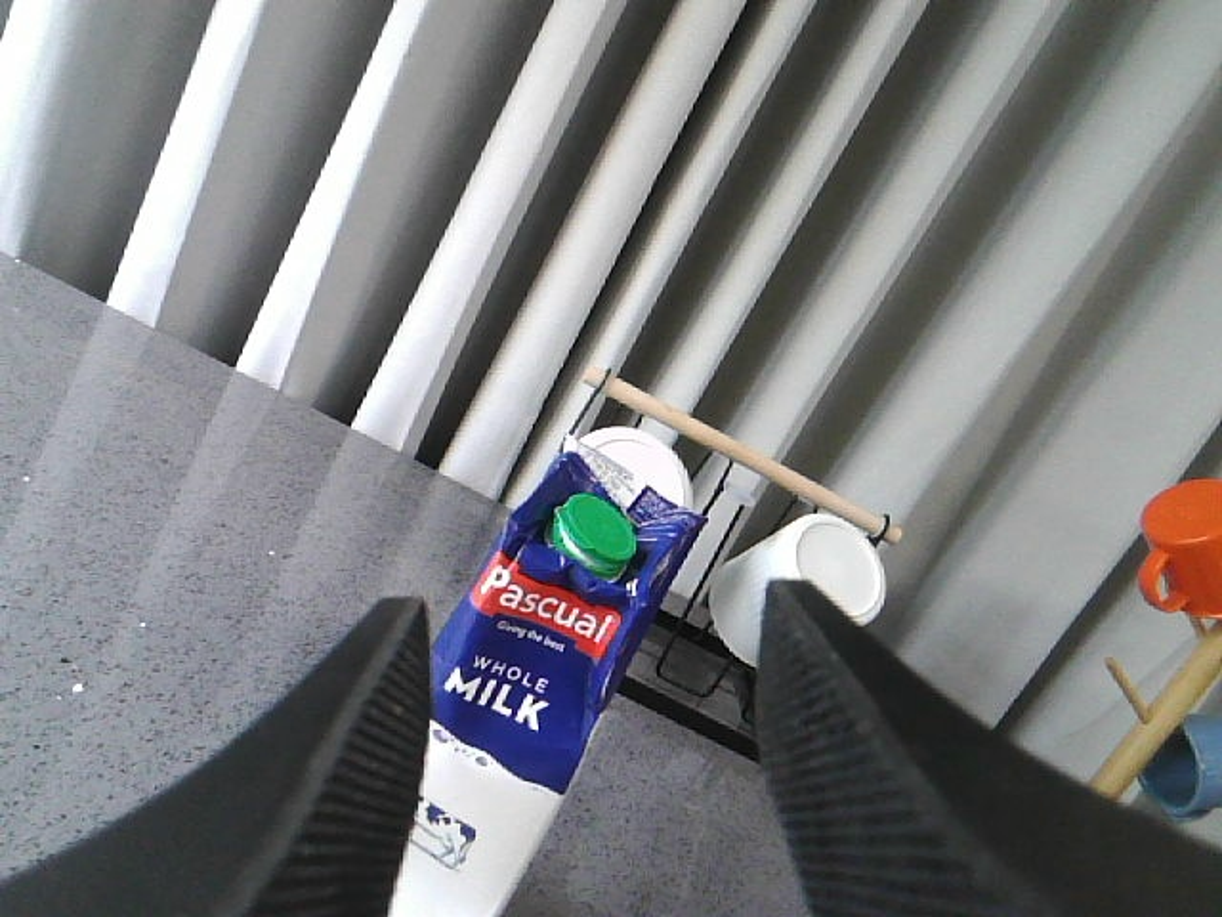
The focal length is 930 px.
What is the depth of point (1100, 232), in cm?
71.6
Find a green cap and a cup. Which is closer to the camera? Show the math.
Green cap: at (592, 530), depth ≈ 32.7 cm
Cup: at (1180, 520), depth ≈ 64.3 cm
Compare the depths: 32.7 < 64.3
Closer to the camera: green cap
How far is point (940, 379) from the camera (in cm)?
77.8
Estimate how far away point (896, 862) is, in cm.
7.7
